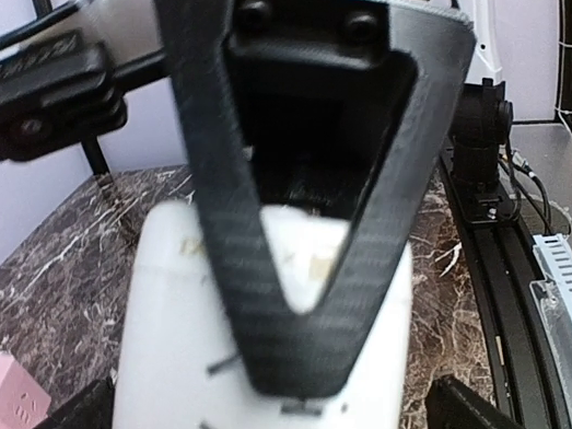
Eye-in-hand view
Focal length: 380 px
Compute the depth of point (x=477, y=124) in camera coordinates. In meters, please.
approximately 0.378 meters
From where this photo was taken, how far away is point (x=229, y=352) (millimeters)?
approximately 56 millimeters
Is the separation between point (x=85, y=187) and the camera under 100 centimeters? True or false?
true
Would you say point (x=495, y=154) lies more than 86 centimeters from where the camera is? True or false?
false
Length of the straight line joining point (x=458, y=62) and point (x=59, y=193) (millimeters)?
approximately 832 millimeters
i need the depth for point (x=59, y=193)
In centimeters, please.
approximately 70.9 centimeters
